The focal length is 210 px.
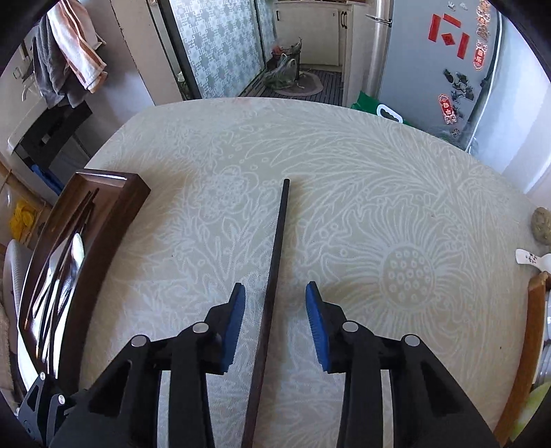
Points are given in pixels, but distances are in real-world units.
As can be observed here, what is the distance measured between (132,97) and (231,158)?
63.7 centimetres

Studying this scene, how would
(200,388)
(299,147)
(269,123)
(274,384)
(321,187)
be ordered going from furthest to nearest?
(269,123), (299,147), (321,187), (274,384), (200,388)

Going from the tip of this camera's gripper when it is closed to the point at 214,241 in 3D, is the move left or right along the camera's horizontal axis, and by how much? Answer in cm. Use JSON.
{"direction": "left", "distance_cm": 4.7}

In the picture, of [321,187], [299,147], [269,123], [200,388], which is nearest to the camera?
[200,388]

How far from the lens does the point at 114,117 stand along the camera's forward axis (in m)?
0.565

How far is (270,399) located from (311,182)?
167 millimetres

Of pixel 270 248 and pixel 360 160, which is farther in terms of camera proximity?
pixel 360 160

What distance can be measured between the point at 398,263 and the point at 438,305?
0.048m

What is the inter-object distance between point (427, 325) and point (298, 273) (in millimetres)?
104

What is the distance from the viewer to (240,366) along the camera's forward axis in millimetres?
115

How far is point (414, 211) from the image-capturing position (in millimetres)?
151

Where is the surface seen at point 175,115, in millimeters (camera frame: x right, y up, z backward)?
(-154, 182, -266)

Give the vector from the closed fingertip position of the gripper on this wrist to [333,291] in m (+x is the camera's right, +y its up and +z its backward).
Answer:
(0.037, -0.002, -0.003)

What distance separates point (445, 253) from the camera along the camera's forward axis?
0.131 m

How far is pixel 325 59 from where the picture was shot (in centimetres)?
141.2

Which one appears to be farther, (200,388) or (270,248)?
(270,248)

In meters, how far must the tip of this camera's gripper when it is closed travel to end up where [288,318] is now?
0.020

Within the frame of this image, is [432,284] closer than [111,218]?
Yes

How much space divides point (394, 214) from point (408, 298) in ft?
0.225

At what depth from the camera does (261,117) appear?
0.228 metres

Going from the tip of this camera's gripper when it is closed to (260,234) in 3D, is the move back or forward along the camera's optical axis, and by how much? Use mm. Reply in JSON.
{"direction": "forward", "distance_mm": 27}

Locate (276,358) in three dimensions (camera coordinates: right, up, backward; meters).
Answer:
(0.001, -0.079, -0.115)

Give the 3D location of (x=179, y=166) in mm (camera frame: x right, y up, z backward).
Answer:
(-103, 71, -204)

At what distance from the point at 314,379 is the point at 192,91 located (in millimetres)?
991

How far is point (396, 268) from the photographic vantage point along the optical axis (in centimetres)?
13.2

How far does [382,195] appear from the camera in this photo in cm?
16.1

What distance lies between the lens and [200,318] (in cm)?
13.2
